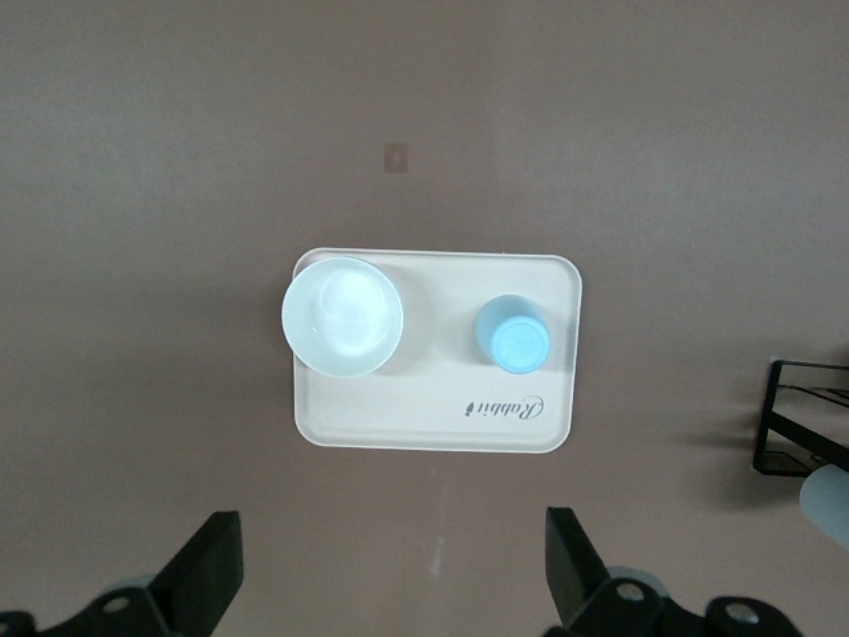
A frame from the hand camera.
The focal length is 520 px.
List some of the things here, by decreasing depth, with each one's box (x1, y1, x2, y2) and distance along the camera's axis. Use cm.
- black metal rack: [753, 360, 849, 476]; 58.1 cm
- white rectangular tray: [294, 248, 582, 453]; 57.5 cm
- white bowl: [281, 257, 403, 377]; 54.4 cm
- light blue cup: [475, 295, 551, 374]; 47.1 cm

